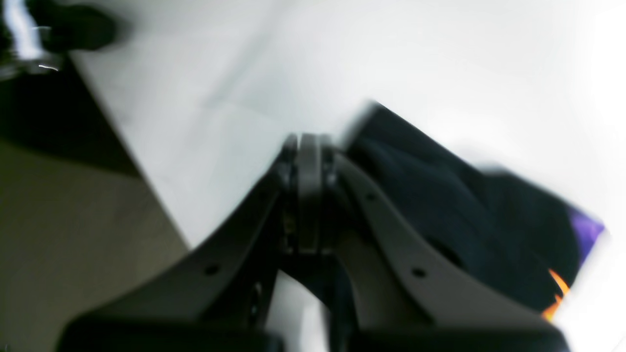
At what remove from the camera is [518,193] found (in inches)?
9.19

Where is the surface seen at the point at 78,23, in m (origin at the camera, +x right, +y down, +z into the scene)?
(-0.252, -0.164, 0.283)

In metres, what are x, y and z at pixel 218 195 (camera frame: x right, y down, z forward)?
(-0.097, 0.020, 0.275)

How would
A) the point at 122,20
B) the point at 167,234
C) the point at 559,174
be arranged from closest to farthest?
1. the point at 559,174
2. the point at 122,20
3. the point at 167,234

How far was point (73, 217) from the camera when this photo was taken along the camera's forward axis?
3.190 feet

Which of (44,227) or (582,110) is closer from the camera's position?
(582,110)

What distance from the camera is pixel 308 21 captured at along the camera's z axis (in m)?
0.282

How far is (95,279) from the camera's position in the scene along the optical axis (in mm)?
935

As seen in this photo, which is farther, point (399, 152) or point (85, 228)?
point (85, 228)

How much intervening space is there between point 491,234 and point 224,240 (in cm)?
23.1

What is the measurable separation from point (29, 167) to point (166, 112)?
1188 millimetres

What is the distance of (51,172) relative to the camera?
1004 mm

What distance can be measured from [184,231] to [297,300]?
0.134 metres

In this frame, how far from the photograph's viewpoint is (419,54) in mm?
261

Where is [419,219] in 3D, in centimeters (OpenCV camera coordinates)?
(8.9, 3.7, 22.7)

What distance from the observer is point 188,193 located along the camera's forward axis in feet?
0.919

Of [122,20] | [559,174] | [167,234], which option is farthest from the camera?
[167,234]

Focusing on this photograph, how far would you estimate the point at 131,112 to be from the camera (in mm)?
303

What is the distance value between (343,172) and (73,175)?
1274 millimetres

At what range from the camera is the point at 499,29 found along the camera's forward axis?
9.94 inches

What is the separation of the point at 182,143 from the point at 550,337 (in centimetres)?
31.2

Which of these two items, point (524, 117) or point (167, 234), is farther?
point (167, 234)

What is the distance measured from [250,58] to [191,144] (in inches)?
4.43
